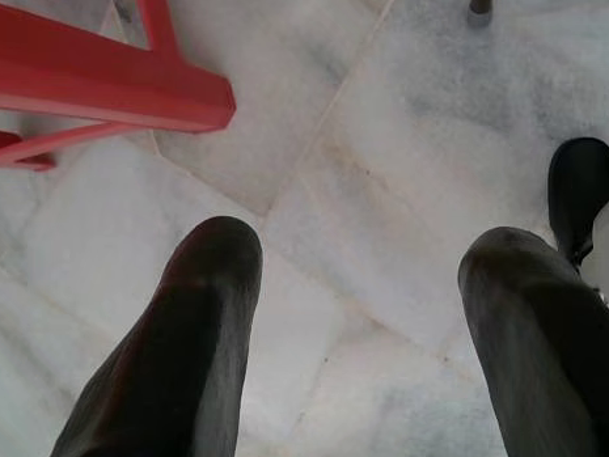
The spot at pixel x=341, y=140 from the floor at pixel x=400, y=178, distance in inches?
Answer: 3.3 in
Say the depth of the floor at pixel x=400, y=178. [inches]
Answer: 24.0 in
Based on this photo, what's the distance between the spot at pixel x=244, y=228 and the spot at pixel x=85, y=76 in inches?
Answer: 15.4 in
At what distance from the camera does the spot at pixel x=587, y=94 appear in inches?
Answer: 21.3 in
